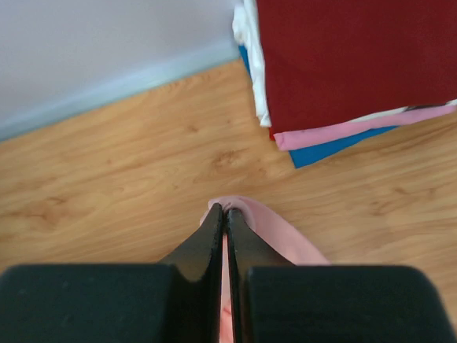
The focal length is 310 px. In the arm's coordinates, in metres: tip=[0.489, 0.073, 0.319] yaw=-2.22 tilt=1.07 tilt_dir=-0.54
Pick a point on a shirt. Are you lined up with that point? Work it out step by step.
Shirt: at (278, 236)
Going straight down, the gripper lands at: (268, 224)
Gap right in the image ≈ 0.013 m
Gap up in the image ≈ -0.016 m
Image right, in the arm's axes = (cos(yaw), sin(yaw)) = (cos(-2.22), sin(-2.22)) = (-0.605, -0.797)
Image up, in the arm's axes = (-sin(yaw), cos(yaw)) = (0.797, -0.605)
Move = gap right × image right + gap up × image up = 0.013 × (-0.605, -0.797) + (-0.016) × (0.797, -0.605) = (-0.021, -0.001) m
Target = tip + move = (0.489, 0.073) + (-0.021, -0.001) = (0.468, 0.072) m
Distance to move = √((-0.021)² + (-0.001)²) = 0.021 m
Lined up (within 0.02 m)? 0.021 ≥ 0.02, so no
